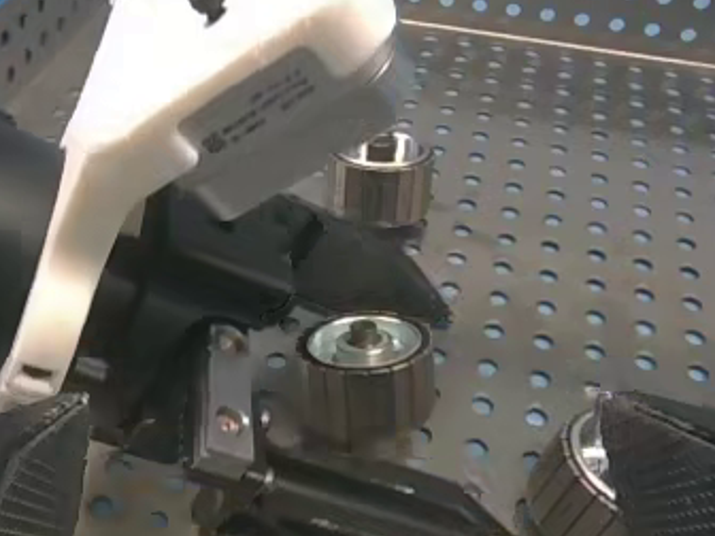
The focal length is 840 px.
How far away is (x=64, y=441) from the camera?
90 mm

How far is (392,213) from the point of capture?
0.29m

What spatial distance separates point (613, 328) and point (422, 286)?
0.08 metres

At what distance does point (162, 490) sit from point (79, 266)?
9.6cm

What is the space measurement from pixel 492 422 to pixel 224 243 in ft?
0.37

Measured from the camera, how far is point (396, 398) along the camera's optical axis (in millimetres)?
207

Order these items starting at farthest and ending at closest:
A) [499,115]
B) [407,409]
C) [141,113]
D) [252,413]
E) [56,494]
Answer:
[499,115], [407,409], [252,413], [141,113], [56,494]

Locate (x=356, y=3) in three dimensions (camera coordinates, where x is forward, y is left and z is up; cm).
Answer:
(12.0, 0.0, 3.7)

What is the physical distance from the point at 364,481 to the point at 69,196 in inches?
3.49

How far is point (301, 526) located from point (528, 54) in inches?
11.65

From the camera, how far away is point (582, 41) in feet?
1.38

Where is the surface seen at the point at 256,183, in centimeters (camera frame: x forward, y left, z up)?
(14.3, 1.7, 1.4)

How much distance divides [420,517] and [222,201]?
3.39 inches

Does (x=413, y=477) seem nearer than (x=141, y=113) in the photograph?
No

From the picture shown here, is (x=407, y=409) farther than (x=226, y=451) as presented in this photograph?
Yes

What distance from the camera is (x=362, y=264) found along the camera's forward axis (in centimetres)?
21.8

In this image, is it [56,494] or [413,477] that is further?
[413,477]

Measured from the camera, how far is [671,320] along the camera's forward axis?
286 millimetres

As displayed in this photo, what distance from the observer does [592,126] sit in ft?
1.21

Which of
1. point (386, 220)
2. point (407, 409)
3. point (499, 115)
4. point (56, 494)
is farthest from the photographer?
point (499, 115)

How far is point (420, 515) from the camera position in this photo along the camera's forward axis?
18.5 centimetres

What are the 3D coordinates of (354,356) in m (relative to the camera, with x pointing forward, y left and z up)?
(0.208, 0.001, -0.022)

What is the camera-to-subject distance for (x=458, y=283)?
0.944ft
